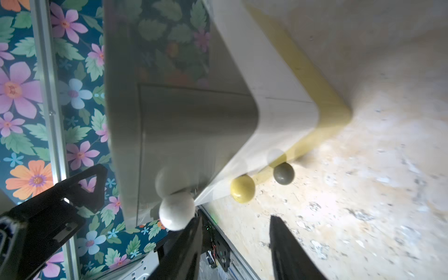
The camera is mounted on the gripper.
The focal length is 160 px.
The arm's lateral step to align the jaws with the white round knob at (176, 210) is 1.7 inches left.
The fingertips would come level with the white round knob at (176, 210) after a forward move of 0.9 inches.
